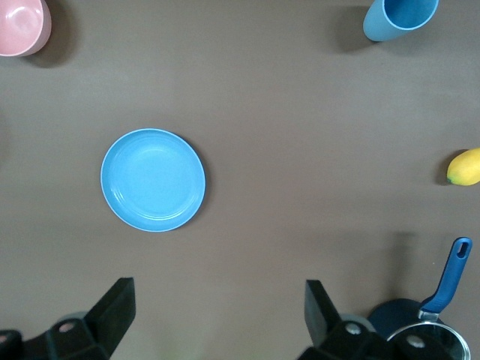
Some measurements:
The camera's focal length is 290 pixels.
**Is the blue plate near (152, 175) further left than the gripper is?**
Yep

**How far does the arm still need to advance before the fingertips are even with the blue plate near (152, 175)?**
The forward offset of the blue plate near (152, 175) from the gripper's fingertips along the approach axis is 403 millimetres.

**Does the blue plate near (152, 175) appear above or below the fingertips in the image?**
In the image, the blue plate near (152, 175) is above the fingertips.

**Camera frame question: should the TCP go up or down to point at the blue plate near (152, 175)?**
Judging by the wrist camera, the tool tip reaches alignment with the blue plate near (152, 175) by moving up.

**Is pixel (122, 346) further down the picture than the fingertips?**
Yep.

